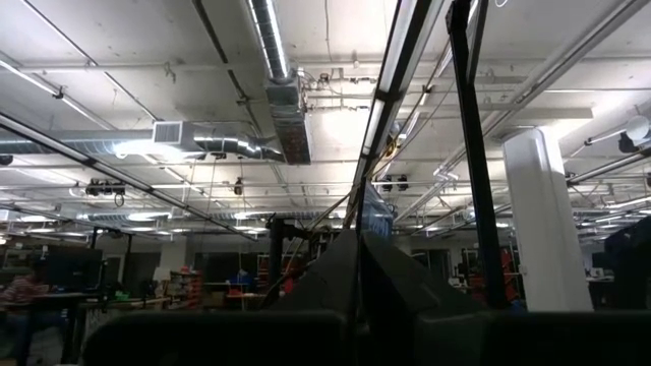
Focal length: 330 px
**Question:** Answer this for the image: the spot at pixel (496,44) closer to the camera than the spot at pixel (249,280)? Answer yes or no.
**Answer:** Yes.

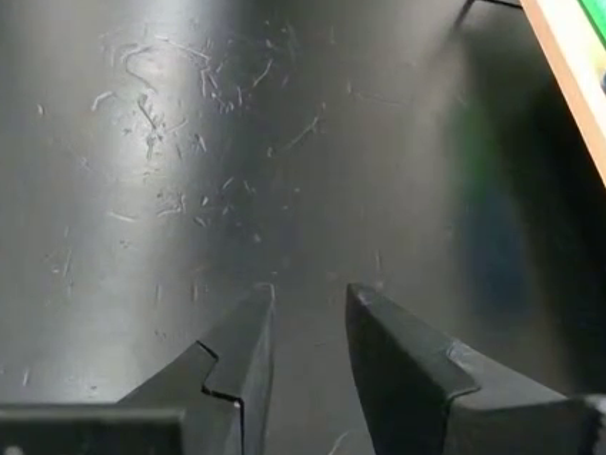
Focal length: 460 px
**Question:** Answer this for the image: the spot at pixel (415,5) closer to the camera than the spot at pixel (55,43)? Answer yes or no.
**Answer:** No.

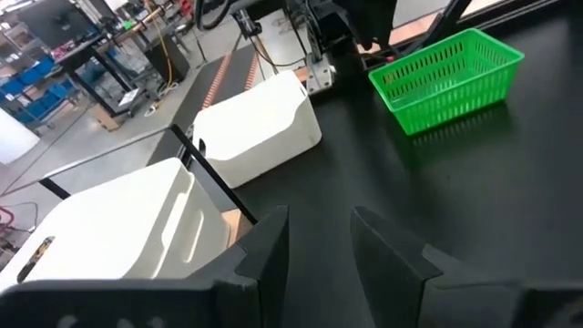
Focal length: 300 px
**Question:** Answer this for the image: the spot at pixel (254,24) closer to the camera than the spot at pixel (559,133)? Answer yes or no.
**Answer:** No.

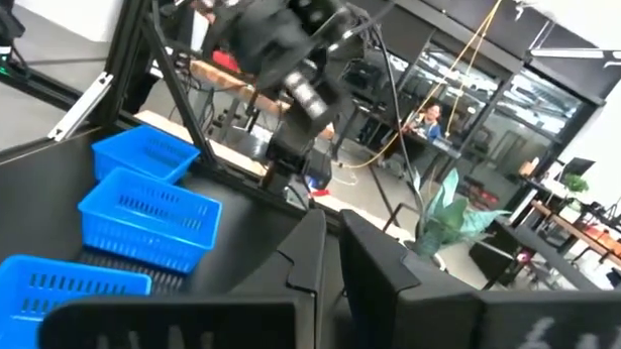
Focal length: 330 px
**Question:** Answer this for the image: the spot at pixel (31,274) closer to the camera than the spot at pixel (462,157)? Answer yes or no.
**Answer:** Yes.

